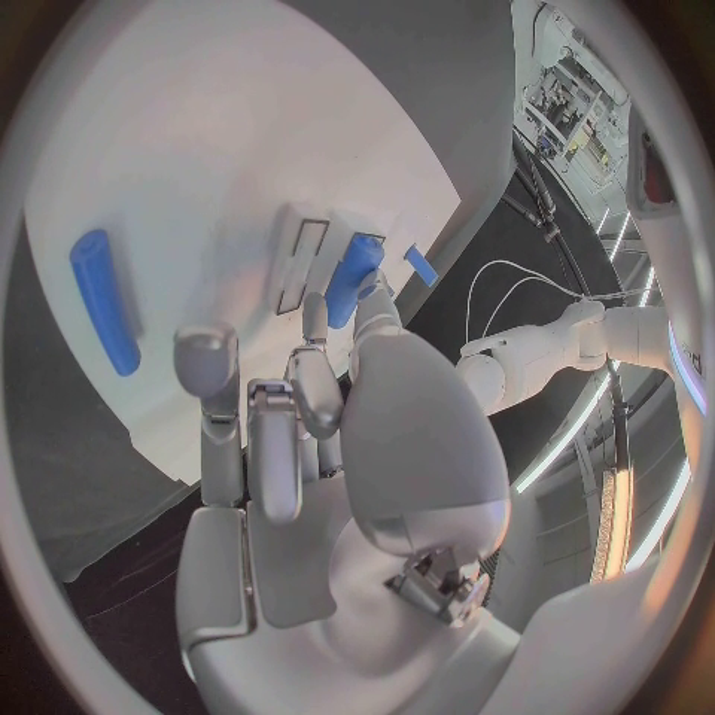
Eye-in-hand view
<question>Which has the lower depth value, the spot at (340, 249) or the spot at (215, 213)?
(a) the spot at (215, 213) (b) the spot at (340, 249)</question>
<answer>a</answer>
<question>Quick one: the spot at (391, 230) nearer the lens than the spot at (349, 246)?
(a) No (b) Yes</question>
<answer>a</answer>
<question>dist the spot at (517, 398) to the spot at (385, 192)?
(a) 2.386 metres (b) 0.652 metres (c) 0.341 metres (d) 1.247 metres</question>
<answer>c</answer>
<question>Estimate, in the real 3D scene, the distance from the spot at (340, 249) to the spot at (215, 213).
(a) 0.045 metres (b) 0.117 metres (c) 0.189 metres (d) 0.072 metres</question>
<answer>d</answer>
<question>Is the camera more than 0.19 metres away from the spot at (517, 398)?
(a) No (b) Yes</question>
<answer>b</answer>
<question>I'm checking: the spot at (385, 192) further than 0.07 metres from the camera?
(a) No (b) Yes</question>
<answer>b</answer>
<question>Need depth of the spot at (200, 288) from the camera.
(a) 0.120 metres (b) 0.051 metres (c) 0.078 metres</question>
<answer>c</answer>
